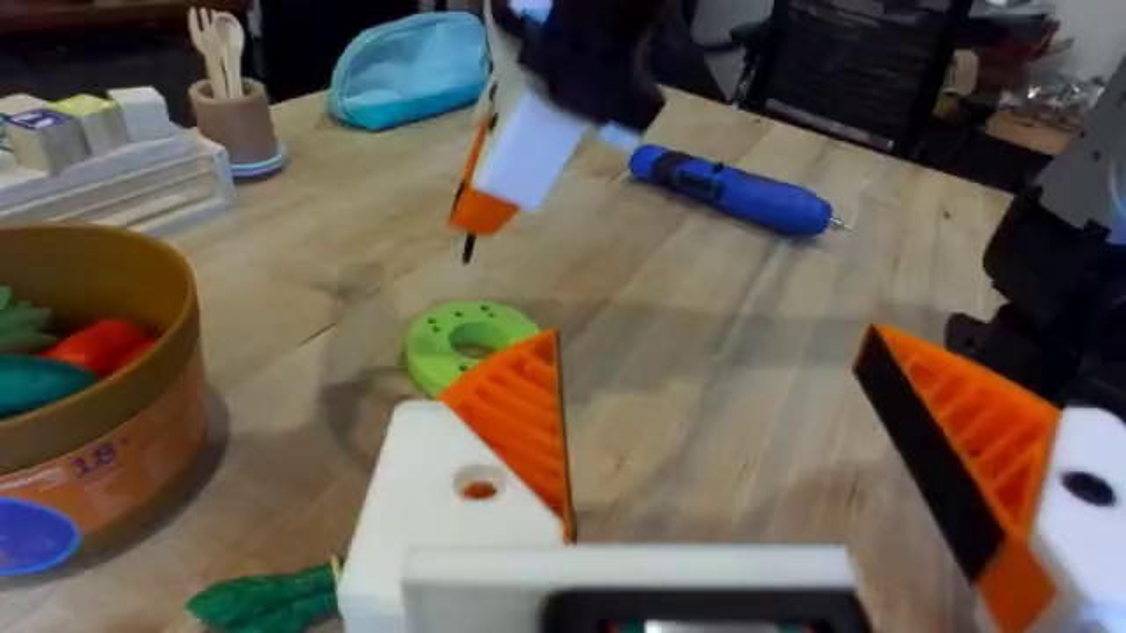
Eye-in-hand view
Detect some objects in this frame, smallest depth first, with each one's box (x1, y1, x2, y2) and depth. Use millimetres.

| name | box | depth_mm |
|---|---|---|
| brown bowl | [0, 225, 206, 552] | 247 |
| green toy vegetable | [186, 564, 336, 633] | 258 |
| red toy vegetable | [44, 318, 151, 378] | 294 |
| green ring | [405, 301, 540, 397] | 400 |
| small wooden block | [5, 107, 90, 174] | 413 |
| small wooden block | [53, 95, 128, 155] | 448 |
| small wooden block | [107, 86, 176, 142] | 469 |
| brown cup | [188, 79, 278, 165] | 532 |
| wooden fork | [188, 7, 229, 98] | 537 |
| blue coaster | [230, 142, 287, 178] | 552 |
| blue screwdriver | [630, 144, 850, 237] | 603 |
| light blue pouch | [327, 12, 489, 130] | 697 |
| black office chair | [732, 0, 973, 156] | 1597 |

